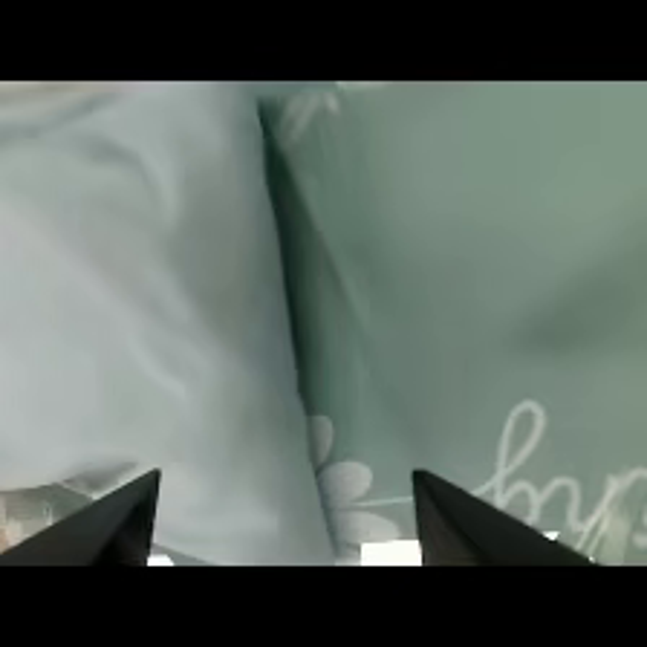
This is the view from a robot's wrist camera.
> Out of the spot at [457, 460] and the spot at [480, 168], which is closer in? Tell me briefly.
Looks like the spot at [480, 168].
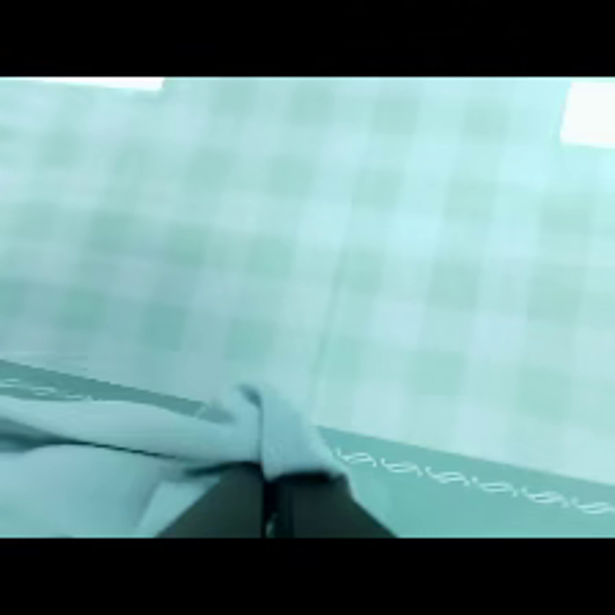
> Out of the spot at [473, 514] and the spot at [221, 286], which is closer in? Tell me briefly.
Looks like the spot at [473, 514].
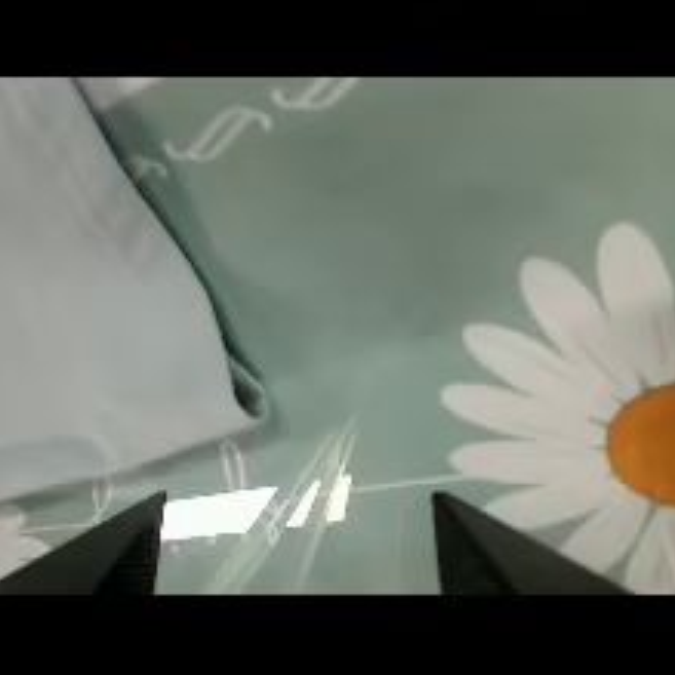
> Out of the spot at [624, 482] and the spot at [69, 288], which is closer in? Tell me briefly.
Looks like the spot at [624, 482].
